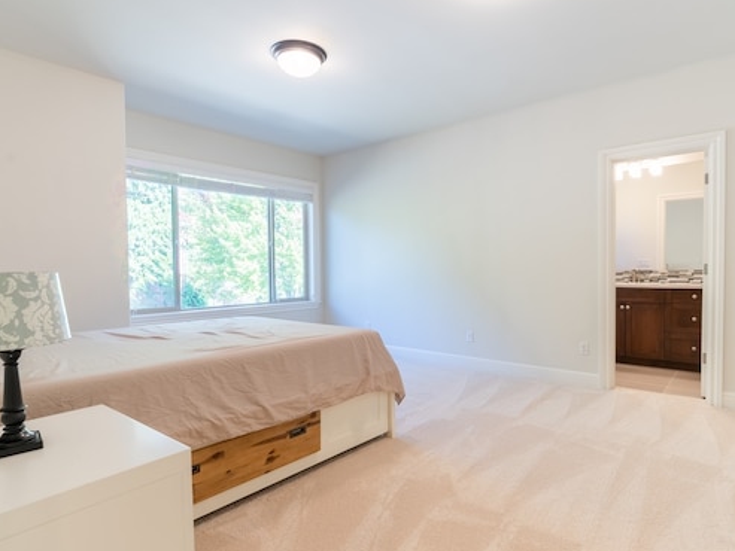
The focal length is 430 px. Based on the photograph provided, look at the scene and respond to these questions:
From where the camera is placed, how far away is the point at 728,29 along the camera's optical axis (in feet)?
8.38

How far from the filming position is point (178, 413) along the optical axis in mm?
1810

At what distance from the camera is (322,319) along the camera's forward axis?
19.1ft

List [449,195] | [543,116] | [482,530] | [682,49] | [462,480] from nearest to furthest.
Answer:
[482,530], [462,480], [682,49], [543,116], [449,195]

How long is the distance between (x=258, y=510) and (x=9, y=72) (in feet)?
10.6

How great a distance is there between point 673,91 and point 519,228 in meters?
1.52

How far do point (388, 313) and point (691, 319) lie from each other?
3068 mm

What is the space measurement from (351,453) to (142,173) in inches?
128

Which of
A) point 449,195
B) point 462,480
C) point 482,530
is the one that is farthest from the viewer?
point 449,195

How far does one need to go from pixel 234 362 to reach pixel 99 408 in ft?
2.02

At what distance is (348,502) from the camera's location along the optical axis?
196 cm

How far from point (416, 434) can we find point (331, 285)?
3249 mm

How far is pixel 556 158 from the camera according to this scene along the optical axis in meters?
3.71

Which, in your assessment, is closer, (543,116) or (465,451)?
(465,451)

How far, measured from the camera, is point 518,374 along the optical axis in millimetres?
3975

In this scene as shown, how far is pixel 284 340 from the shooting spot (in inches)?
94.3

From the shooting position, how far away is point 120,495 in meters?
1.05

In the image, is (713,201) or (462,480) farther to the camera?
(713,201)

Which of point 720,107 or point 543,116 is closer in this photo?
point 720,107

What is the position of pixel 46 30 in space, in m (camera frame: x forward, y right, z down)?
(2.75, -1.91, -1.47)

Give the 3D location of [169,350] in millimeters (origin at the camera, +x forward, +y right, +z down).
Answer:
(2163, -955, 368)

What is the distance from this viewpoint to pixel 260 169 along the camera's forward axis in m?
5.08

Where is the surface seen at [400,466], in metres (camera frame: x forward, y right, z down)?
(2.28, 0.18, 1.02)
